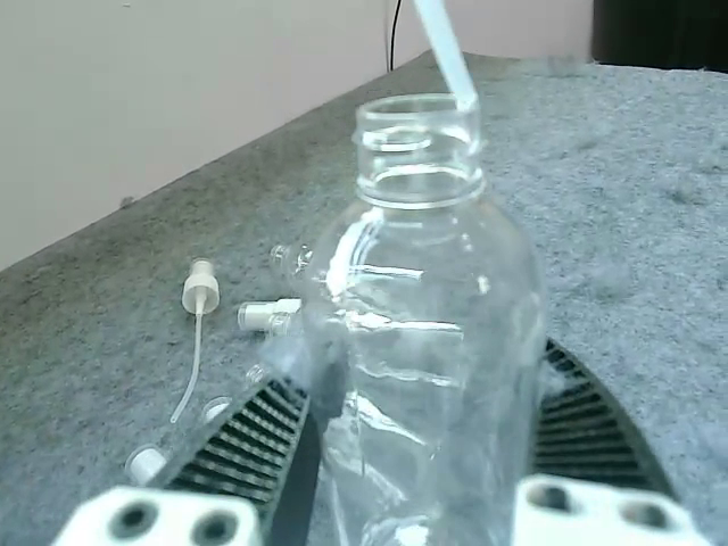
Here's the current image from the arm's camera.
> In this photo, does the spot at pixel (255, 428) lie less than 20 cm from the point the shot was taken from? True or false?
True.
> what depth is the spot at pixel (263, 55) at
About 53.2 cm.
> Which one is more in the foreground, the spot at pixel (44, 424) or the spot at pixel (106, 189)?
The spot at pixel (44, 424).
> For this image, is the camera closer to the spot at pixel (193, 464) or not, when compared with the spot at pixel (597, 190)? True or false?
True.
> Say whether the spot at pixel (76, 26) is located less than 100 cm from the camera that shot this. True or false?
True.
